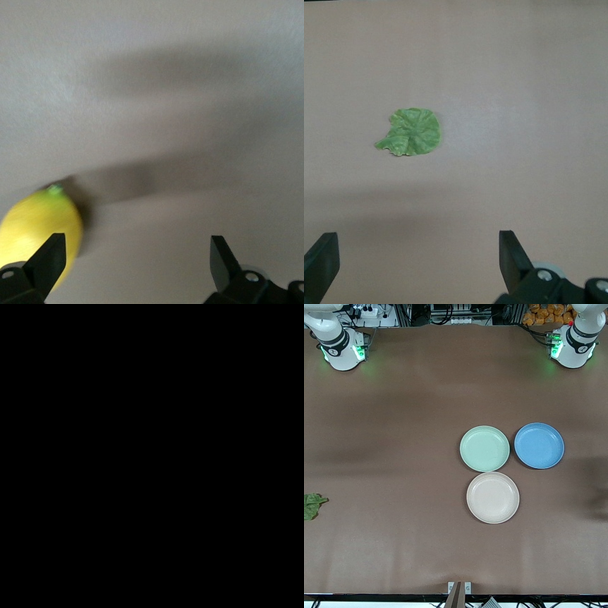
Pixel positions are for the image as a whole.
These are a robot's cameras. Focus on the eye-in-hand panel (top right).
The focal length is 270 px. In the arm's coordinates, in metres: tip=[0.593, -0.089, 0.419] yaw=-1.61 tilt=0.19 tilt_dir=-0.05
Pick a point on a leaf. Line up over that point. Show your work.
Leaf: pixel (409, 133)
Going straight down, the gripper lands at: (430, 178)
Offset right in the image ≈ -0.045 m
Offset up in the image ≈ 0.099 m
Image right, in the arm's axes = (cos(yaw), sin(yaw)) = (cos(-1.61), sin(-1.61)) = (-0.039, -0.999)
Image up, in the arm's axes = (-sin(yaw), cos(yaw)) = (0.999, -0.039)
Move = offset right · image right + offset up · image up = -0.045 · (-0.039, -0.999) + 0.099 · (0.999, -0.039) = (0.101, 0.041) m
Goal = tip + move = (0.593, -0.089) + (0.101, 0.041) = (0.694, -0.048) m
Distance to move = √(0.101² + 0.041²) = 0.109 m
Lined up before the move (within 0.02 m)? 0.109 ≥ 0.02, so no
